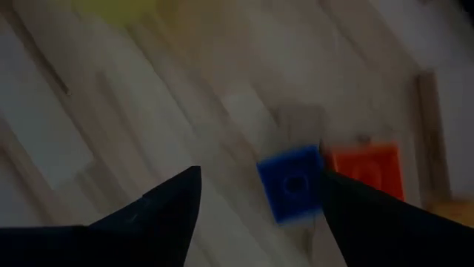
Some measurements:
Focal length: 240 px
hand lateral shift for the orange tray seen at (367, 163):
0.05 metres to the right
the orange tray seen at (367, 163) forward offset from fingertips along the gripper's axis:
0.01 metres
